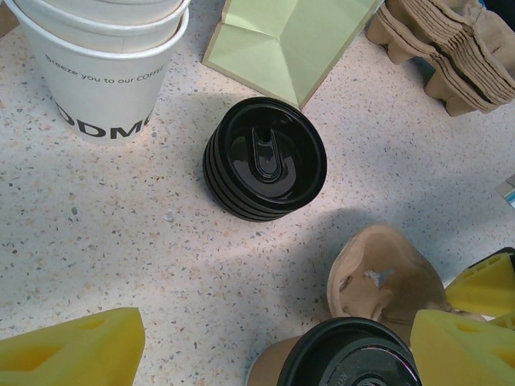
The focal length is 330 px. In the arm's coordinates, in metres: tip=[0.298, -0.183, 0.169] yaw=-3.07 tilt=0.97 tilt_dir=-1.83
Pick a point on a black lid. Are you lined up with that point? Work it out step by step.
Black lid: at (349, 364)
Where the gripper would land if lowered straight down: (178, 340)
Gap right in the picture ≈ 0.063 m
Gap up in the picture ≈ -0.012 m
Picture right, in the arm's axes = (cos(yaw), sin(yaw)) = (cos(-3.07), sin(-3.07)) = (-0.997, -0.072)
Picture up, in the arm's axes = (-sin(yaw), cos(yaw)) = (0.072, -0.997)
Move = gap right * picture right + gap up * picture up = 0.063 * (-0.997, -0.072) + (-0.012) * (0.072, -0.997) = (-0.064, 0.007) m
Goal = tip + move = (0.298, -0.183) + (-0.064, 0.007) = (0.234, -0.176) m
Length of the move = sqrt((-0.064)^2 + 0.007^2) = 0.064 m
Lined up (within 0.02 m)? 0.064 >= 0.02, so no
